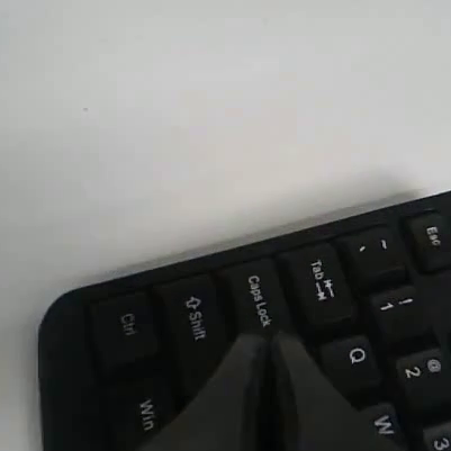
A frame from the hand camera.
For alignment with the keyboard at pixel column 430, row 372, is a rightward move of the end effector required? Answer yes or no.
Yes

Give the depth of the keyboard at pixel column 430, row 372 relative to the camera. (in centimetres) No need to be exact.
15 cm

